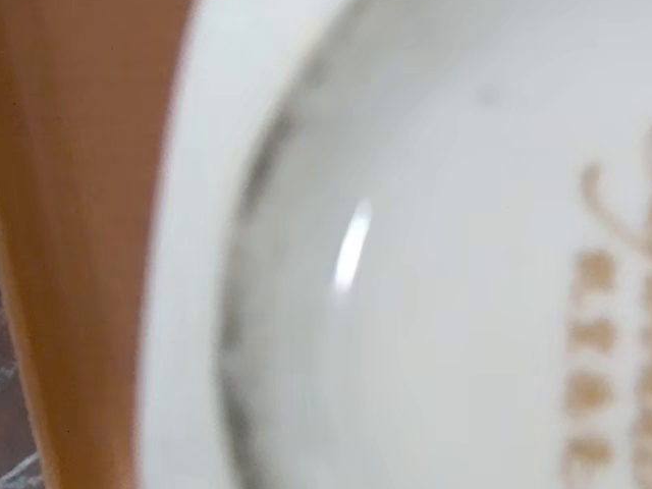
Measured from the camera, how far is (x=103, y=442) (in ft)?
0.56

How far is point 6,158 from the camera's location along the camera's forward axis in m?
0.17

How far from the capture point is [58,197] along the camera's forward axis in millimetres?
171

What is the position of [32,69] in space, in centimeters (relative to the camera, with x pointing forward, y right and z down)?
(17.1, -5.8, -3.4)

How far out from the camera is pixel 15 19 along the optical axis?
0.17 meters

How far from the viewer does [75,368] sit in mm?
171

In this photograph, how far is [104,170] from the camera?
16.9cm

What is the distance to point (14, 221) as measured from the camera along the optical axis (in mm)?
166

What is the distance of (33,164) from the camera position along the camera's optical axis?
6.71 inches

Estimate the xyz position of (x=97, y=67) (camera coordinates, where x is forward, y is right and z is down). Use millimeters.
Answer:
(167, -45, -35)

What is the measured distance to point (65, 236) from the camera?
0.17 metres

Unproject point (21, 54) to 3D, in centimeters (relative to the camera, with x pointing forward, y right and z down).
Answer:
(17.1, -6.0, -3.7)
